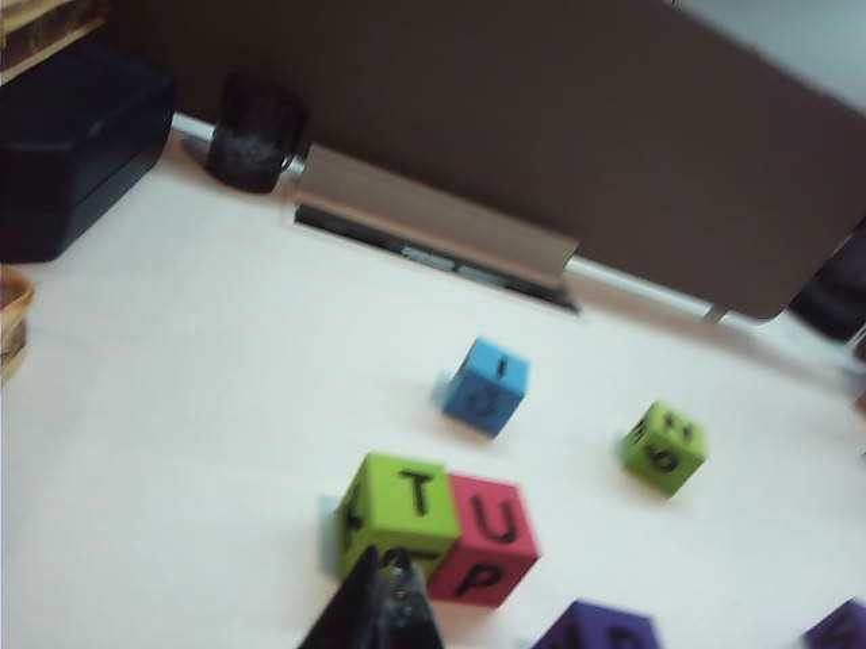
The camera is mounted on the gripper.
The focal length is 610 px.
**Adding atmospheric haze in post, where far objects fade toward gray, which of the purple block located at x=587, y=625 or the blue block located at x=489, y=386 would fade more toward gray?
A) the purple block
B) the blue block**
B

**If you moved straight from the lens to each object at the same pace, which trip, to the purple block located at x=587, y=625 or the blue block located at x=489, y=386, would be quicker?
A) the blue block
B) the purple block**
B

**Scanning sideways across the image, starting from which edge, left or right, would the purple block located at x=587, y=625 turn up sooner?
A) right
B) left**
A

